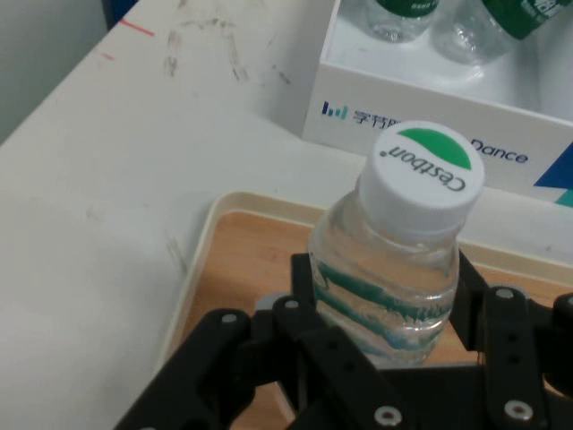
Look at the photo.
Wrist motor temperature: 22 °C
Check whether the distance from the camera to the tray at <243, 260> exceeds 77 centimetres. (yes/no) No
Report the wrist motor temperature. 22 °C
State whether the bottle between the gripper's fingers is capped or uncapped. It is capped.
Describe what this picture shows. A black robotic gripper holds a clear plastic water bottle with a white cap over a tan-rimmed tray on a white surface, with more bottles in a white box behind it.
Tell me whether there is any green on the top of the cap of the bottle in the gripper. Yes, there is a green shape on the top of the cap.
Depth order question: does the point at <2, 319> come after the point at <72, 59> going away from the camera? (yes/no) No
